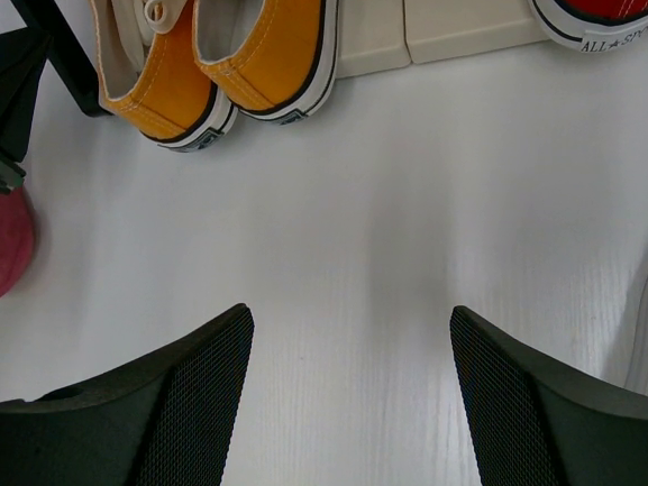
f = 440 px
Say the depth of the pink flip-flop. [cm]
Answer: 35.5 centimetres.
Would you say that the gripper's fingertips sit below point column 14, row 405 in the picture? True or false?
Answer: False.
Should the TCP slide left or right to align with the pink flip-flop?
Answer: Left.
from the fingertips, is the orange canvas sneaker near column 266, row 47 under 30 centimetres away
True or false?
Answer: True.
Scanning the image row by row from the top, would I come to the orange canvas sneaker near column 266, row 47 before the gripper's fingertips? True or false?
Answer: True.
